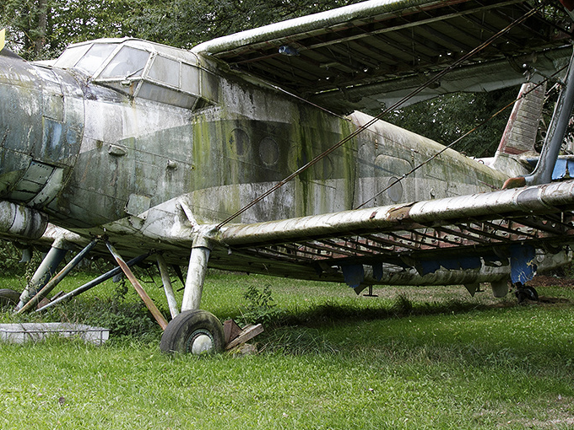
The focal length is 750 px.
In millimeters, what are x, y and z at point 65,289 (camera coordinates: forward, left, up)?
(17460, 5060, -1696)

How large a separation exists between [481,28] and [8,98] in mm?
5878

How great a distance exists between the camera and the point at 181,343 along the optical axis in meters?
8.64

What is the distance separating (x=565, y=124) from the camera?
830cm

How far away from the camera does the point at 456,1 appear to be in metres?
8.61

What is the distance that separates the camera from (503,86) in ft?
35.9

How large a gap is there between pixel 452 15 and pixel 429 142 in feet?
14.5

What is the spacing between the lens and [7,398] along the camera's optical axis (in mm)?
6440

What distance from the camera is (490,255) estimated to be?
9.87 m

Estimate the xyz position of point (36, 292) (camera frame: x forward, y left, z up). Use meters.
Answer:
(11.45, 3.74, -1.15)

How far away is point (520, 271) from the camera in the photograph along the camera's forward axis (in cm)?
930

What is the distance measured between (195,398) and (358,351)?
3.42 m

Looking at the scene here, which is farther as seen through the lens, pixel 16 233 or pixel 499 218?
pixel 16 233

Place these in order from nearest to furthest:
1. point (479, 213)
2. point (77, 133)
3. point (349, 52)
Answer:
point (479, 213) < point (77, 133) < point (349, 52)

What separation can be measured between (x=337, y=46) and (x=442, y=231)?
3237 mm

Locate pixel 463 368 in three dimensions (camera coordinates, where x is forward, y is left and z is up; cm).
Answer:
(884, -208, -180)

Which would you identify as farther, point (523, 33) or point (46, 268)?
point (46, 268)

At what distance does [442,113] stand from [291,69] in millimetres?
11727

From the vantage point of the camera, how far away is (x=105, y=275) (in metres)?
10.7

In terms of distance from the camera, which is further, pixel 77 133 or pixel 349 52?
pixel 349 52

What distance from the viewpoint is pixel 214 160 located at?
10122 millimetres

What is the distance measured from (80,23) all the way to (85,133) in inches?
932

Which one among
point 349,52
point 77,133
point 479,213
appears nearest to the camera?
point 479,213
